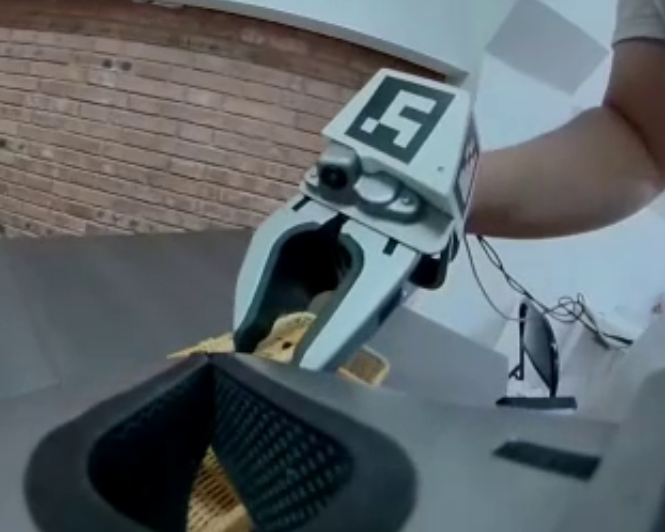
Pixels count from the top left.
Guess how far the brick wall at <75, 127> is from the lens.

771 mm

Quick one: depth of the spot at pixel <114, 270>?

505 mm

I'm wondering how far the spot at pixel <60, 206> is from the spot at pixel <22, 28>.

706 mm

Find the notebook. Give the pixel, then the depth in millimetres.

I can't spot any notebook.

